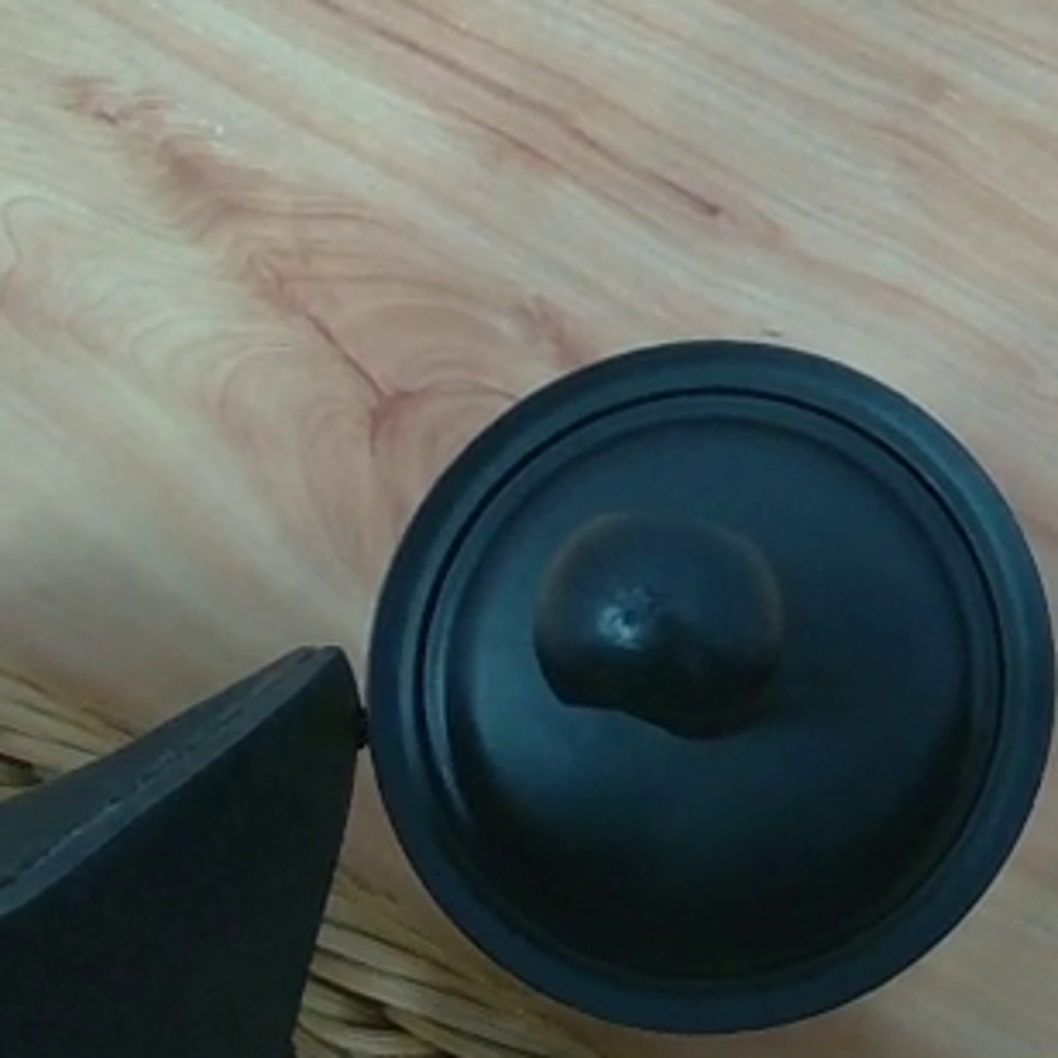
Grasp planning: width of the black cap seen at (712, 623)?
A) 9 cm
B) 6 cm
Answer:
B
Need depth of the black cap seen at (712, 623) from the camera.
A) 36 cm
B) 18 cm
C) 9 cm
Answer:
C
